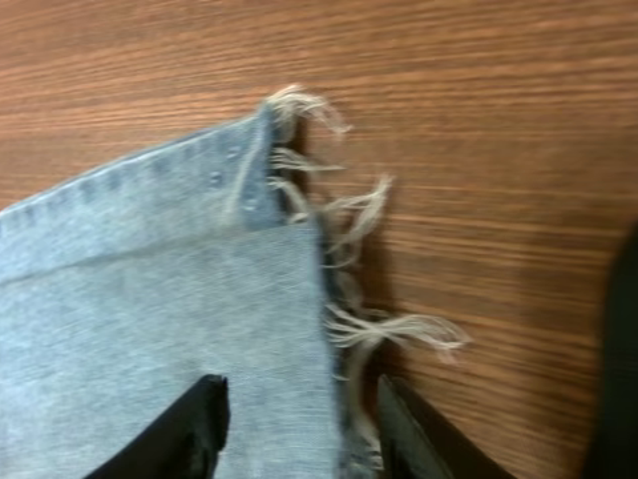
Distance to the surface at (x=40, y=298) exceeds distance to the surface at (x=363, y=417) by how much?
A: 4.9 inches
B: 2.7 inches
C: 1.5 inches
B
Relative to the camera, is the surface at (x=496, y=160) farther off than the surface at (x=109, y=292)?
A: No
B: Yes
A
Say whether the surface at (x=33, y=47) is located less than 4 inches from the camera that shot this.
A: Yes
B: No
B
farther from camera: the surface at (x=511, y=450) or the surface at (x=263, y=339)?
A: the surface at (x=511, y=450)
B: the surface at (x=263, y=339)
B
